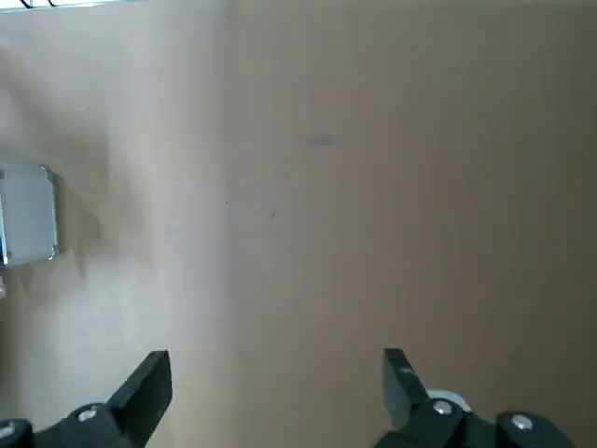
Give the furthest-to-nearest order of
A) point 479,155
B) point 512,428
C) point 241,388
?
1. point 241,388
2. point 479,155
3. point 512,428

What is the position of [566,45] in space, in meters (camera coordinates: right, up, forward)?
(0.439, 0.297, 0.591)

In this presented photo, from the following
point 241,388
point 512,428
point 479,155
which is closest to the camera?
point 512,428

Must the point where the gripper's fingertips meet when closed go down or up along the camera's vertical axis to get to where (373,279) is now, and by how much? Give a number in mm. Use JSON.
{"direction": "down", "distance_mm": 39}

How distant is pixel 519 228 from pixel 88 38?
813 millimetres

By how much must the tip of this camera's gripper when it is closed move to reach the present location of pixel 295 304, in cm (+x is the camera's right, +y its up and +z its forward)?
(0.1, -8.5, 48.4)

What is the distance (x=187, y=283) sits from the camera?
0.65 metres

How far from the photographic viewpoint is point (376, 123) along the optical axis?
612 mm

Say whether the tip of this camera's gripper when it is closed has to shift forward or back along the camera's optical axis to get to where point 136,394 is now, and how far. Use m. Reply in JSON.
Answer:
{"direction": "back", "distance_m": 0.045}

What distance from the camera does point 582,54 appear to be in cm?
59.1

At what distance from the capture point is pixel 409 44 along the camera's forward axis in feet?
1.97

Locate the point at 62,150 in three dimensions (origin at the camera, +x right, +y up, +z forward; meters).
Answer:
(-0.422, 0.134, 0.638)

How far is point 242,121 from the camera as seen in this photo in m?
0.62

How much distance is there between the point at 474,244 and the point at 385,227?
155mm

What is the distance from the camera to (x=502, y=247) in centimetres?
61.8

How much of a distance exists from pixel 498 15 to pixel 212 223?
0.59m

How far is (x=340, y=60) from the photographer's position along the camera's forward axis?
1.992 ft

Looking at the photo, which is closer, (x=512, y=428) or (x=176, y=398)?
(x=512, y=428)

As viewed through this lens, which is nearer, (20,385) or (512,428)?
(512,428)

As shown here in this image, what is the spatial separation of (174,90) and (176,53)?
0.06 m

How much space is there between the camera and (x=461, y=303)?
0.63m

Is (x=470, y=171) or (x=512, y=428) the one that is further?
(x=470, y=171)

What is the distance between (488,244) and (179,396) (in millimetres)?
616

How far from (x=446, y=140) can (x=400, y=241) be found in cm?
18.7

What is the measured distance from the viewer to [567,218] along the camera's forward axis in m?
0.61

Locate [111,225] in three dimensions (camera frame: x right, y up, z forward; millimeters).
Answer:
(-337, 0, 644)

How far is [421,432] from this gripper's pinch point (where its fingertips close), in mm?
79
